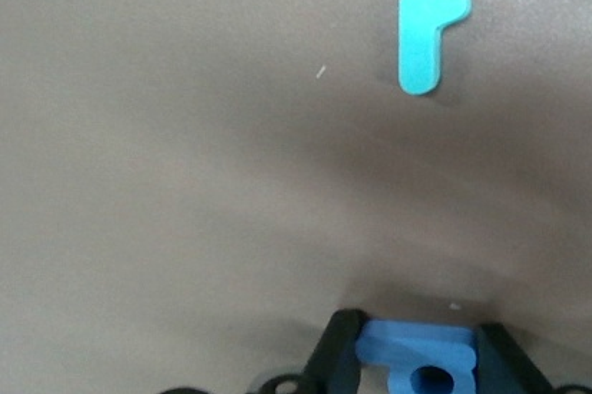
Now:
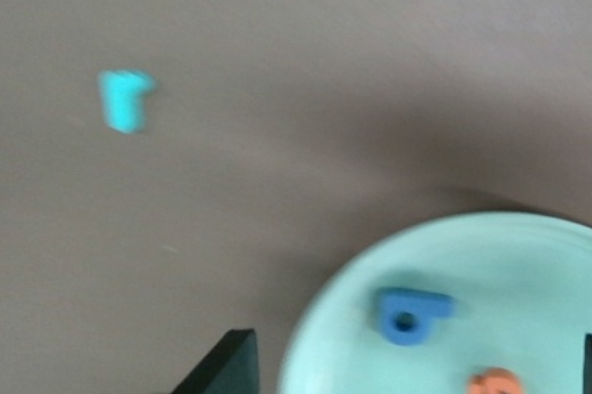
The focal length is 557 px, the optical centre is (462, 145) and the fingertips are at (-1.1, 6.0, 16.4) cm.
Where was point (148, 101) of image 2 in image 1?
[448, 40]
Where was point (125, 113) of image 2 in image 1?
[421, 60]
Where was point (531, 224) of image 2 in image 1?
out of view
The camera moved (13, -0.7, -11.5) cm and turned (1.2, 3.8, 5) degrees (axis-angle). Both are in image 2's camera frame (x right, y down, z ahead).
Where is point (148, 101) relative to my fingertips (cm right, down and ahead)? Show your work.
In image 1: (448, 40)
Lens distortion: small
Without the rotation = (448, 40) rotated by (-1.2, -3.8, -5) degrees = (402, 55)
Disparity in x = 402 − 148 = 254 px
Pixels from centre = 402 − 462 = -60 px
Depth = (focal length × move right − pixels from centre × move ahead) ÷ disparity = (557 × 13 − (-60) × (-11.5)) ÷ 254 = (7241 − 690) ÷ 254 = 6551 ÷ 254 = 25.8 cm
Right of the camera ≈ -14.7 cm
Down from the camera ≈ -2.1 cm
Offset = (right, down, depth) − fingertips = (-14.7, -2.1, 25.8) − (-1.1, 6.0, 16.4) = (-13.6, -8.1, 9.4) cm
Between the fingers? no
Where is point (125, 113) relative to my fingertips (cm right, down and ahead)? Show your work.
In image 1: (421, 60)
Lens distortion: small
Without the rotation = (421, 60) rotated by (-1.2, -3.8, -5) degrees = (377, 77)
Disparity in x = 377 − 125 = 252 px
Pixels from centre = 377 − 462 = -85 px
Depth = (focal length × move right − pixels from centre × move ahead) ÷ disparity = (557 × 13 − (-85) × (-11.5)) ÷ 252 = (7241 − 977.5) ÷ 252 = 6263.5 ÷ 252 = 24.9 cm
Right of the camera ≈ -15.3 cm
Down from the camera ≈ -1.4 cm
Offset = (right, down, depth) − fingertips = (-15.3, -1.4, 24.9) − (-1.1, 6.0, 16.4) = (-14.2, -7.4, 8.5) cm
Between the fingers? no
